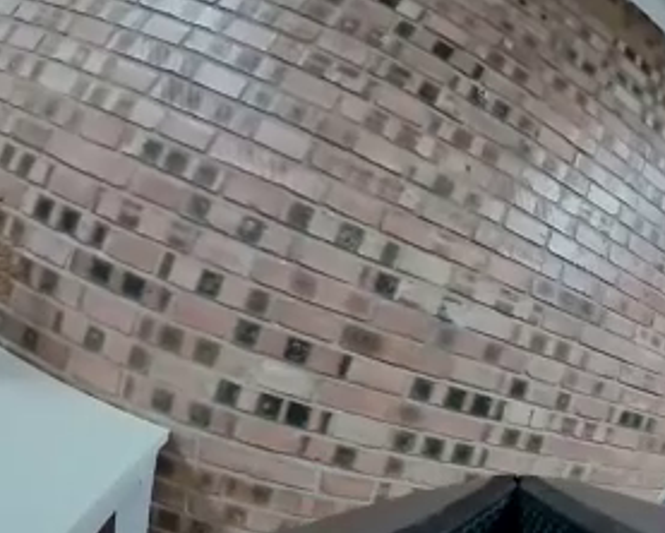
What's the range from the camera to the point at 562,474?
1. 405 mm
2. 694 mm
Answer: 2. 694 mm
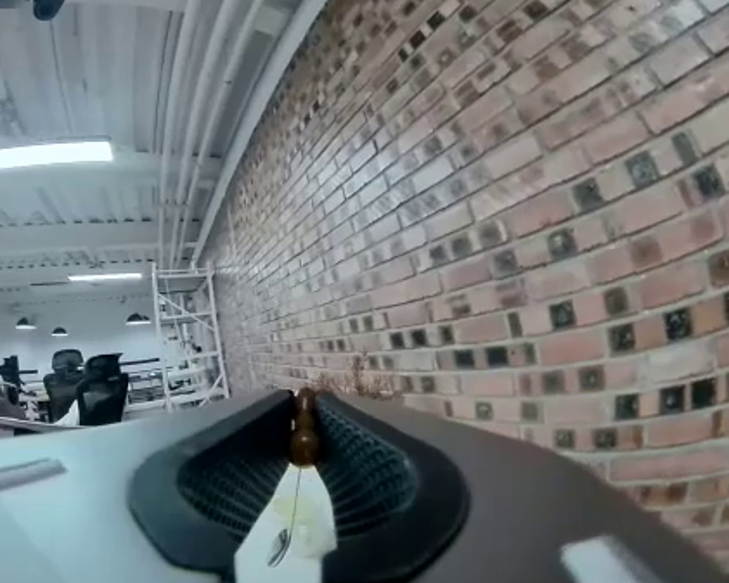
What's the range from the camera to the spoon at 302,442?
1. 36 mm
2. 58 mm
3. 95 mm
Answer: 3. 95 mm
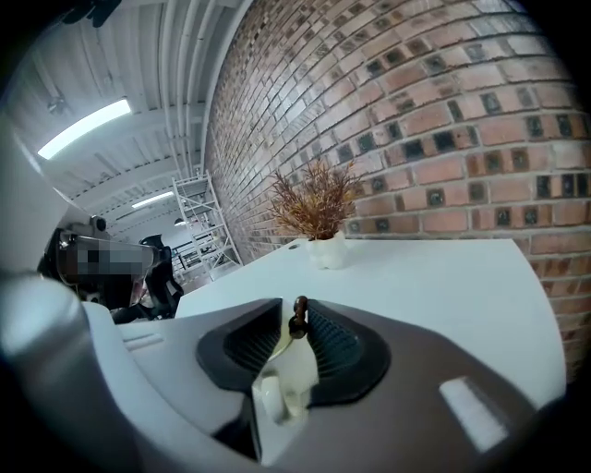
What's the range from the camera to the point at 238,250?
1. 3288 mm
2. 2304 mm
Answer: 2. 2304 mm
